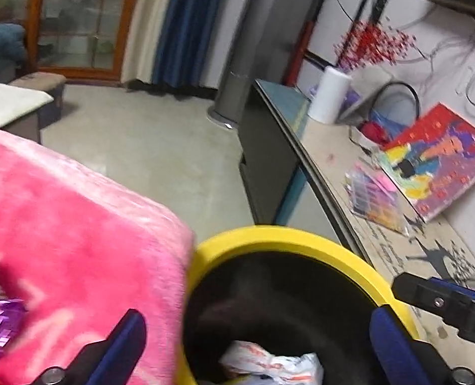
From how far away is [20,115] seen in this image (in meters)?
0.666

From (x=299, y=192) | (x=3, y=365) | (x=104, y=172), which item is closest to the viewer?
(x=3, y=365)

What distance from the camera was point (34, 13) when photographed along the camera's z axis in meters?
1.648

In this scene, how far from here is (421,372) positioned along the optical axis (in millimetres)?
65

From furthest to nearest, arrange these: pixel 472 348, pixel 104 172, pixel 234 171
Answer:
pixel 234 171 → pixel 104 172 → pixel 472 348

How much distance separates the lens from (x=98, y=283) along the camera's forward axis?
0.187 m

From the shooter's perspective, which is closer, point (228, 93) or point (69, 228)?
point (69, 228)

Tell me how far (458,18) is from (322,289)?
985 millimetres

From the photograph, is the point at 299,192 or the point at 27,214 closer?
the point at 27,214

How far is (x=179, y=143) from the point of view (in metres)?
1.579

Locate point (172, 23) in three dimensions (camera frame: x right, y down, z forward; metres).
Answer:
(-0.413, -1.067, 1.706)

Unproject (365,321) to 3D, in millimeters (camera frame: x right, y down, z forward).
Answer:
(157, 154, 331)

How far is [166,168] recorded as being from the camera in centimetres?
135.5

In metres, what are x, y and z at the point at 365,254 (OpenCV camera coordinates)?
(0.229, 0.107, 0.512)

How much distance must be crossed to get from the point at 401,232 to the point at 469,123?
42.5cm

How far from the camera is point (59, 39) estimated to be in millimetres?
1932

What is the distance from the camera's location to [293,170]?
835 mm

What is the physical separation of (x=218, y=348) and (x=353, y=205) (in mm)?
387

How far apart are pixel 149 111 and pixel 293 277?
167.6 centimetres

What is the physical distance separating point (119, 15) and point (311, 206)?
2.093m

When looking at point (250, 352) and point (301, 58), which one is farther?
point (301, 58)

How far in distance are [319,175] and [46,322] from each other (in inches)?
25.49

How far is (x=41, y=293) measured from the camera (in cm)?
16.7
